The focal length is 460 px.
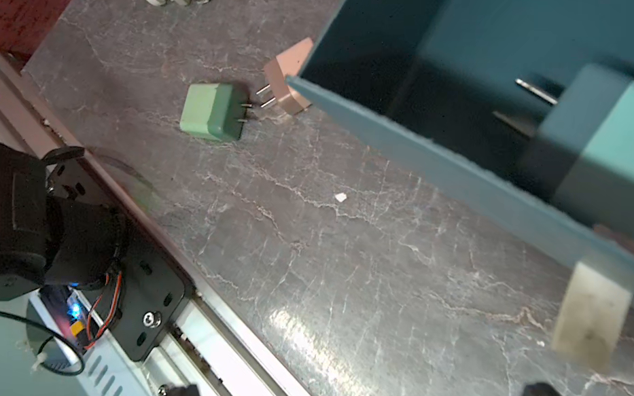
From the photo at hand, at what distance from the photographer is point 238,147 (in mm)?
393

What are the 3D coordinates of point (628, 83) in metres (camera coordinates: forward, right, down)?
(0.119, 0.087, -0.030)

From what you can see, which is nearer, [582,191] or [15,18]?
[582,191]

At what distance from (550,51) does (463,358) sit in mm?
199

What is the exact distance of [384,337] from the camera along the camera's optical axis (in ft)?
1.03

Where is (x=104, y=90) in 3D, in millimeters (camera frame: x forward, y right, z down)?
(472, -212, -103)

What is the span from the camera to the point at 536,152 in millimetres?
129

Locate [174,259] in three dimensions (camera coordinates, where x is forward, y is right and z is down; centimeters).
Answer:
(39.8, -11.7, 4.6)

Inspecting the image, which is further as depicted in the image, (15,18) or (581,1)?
(15,18)

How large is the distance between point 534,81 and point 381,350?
0.21 m

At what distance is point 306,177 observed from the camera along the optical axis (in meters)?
0.36

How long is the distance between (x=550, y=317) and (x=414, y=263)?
0.09 metres

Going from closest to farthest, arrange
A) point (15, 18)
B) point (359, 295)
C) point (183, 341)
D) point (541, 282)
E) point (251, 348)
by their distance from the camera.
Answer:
point (541, 282) → point (359, 295) → point (251, 348) → point (183, 341) → point (15, 18)

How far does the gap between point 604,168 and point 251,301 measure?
0.28 meters

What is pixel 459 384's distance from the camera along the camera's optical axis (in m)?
0.29

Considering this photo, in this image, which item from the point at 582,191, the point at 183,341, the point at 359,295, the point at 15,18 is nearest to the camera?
the point at 582,191

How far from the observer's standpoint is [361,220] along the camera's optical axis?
0.34 metres

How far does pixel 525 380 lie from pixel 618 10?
0.21 m

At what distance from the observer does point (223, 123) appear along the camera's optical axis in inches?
14.72

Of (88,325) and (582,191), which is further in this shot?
(88,325)

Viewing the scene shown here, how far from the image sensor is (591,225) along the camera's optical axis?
12.1 cm

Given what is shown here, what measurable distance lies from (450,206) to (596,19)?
177 mm

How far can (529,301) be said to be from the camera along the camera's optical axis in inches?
11.05
